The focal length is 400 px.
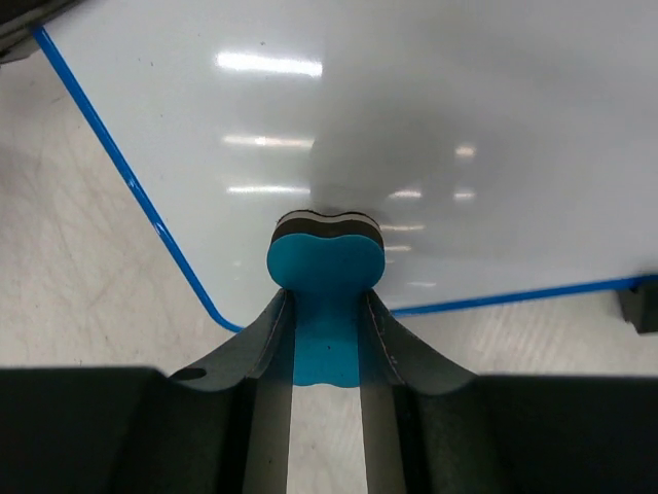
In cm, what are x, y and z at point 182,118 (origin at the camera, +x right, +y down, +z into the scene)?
(-6.1, -5.5, 16.5)

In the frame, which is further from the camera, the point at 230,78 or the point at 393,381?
the point at 230,78

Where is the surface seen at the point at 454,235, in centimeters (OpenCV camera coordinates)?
(5.7, -0.8, 18.3)

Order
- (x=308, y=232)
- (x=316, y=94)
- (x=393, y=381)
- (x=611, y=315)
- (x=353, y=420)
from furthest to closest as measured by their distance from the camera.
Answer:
(x=353, y=420), (x=611, y=315), (x=316, y=94), (x=308, y=232), (x=393, y=381)

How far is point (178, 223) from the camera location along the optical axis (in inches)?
7.74

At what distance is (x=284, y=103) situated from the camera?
15.7 centimetres

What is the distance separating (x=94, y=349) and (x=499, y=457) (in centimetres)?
32.8

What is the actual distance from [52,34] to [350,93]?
11.5cm

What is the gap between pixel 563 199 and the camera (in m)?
0.167

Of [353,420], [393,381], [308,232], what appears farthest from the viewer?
[353,420]

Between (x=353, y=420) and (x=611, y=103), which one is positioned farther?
(x=353, y=420)

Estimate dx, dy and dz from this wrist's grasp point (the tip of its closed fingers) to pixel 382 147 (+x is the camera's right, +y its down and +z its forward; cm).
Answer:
(2.3, -6.0, 1.4)

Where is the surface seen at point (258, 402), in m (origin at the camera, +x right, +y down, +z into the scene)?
(-0.012, 0.026, 0.068)

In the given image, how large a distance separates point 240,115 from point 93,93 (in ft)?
0.201

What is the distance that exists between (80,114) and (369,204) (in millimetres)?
258

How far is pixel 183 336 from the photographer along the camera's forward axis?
27.4cm

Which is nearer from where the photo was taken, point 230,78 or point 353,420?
point 230,78

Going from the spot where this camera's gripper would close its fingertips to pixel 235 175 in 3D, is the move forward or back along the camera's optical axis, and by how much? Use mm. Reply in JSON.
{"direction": "forward", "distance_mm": 29}

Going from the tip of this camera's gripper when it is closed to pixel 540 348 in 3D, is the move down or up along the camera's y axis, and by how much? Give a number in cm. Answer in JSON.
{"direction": "down", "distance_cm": 3.4}

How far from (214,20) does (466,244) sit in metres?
0.138

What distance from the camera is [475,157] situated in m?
0.161

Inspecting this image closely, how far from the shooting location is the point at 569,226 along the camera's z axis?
0.174 meters

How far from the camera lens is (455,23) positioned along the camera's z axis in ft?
0.441

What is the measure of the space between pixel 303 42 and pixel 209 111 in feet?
0.156

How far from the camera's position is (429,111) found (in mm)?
153

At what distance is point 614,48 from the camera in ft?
0.438

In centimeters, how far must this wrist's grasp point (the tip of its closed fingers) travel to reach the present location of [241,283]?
8.1
